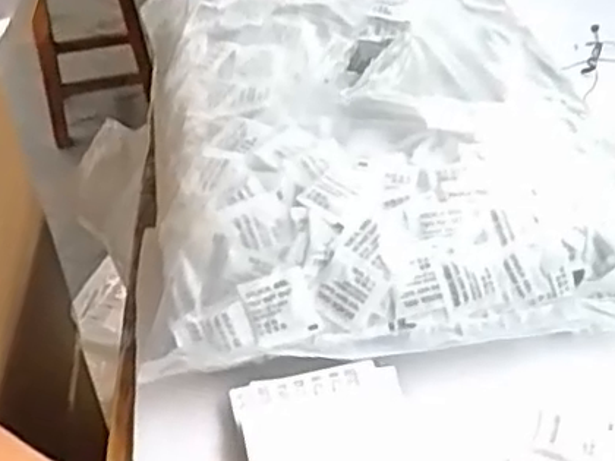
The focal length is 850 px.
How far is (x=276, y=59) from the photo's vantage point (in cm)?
68.2

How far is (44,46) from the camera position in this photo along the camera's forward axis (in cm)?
228.8

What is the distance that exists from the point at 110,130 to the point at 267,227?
0.869 metres

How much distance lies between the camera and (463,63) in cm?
66.6

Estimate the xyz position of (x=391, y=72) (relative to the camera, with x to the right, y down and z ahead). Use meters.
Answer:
(0.063, -0.118, 0.639)

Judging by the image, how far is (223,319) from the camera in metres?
0.513

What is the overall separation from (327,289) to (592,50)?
563mm

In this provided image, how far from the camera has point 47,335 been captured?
1093 millimetres

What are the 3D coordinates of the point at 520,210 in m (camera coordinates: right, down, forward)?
(0.137, -0.013, 0.542)

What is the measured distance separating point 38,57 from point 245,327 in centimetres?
193.1

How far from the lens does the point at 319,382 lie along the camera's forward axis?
522 mm

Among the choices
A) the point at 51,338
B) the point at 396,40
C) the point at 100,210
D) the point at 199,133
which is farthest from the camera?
the point at 100,210

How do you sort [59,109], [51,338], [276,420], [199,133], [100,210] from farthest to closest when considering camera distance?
[59,109] → [100,210] → [51,338] → [199,133] → [276,420]

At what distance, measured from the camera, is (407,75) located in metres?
0.633

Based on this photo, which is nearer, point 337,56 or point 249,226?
point 249,226

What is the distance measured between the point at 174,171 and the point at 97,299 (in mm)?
794

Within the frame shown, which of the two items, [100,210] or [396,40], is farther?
[100,210]

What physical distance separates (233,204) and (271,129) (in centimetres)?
8.1

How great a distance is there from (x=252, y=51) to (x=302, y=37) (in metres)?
0.043

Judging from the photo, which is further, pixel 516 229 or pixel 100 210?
pixel 100 210

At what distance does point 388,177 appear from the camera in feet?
1.842

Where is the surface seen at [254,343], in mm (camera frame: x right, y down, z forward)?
(-32, 67, 510)

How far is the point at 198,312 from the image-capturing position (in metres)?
0.516
